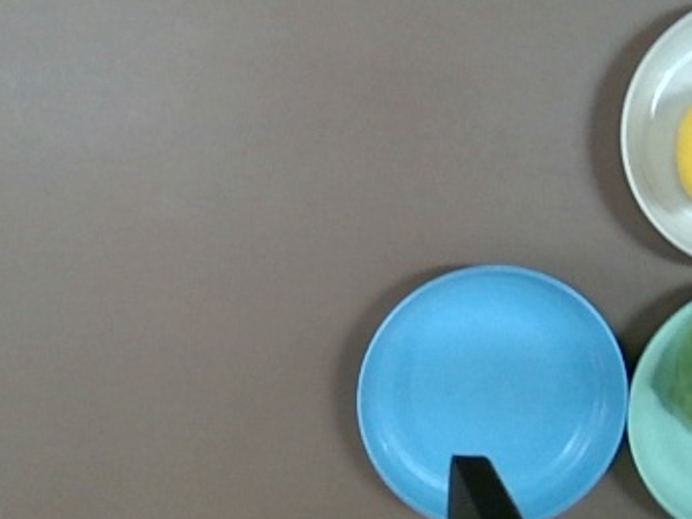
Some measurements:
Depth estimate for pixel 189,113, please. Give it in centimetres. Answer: roughly 56.1 centimetres
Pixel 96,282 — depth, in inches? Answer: roughly 22.6 inches
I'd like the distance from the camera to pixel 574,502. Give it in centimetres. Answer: roughly 59.9 centimetres
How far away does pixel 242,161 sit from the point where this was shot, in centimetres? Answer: roughly 56.9 centimetres
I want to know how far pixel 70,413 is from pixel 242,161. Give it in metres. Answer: roughly 0.237 metres
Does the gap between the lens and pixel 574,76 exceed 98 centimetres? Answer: no
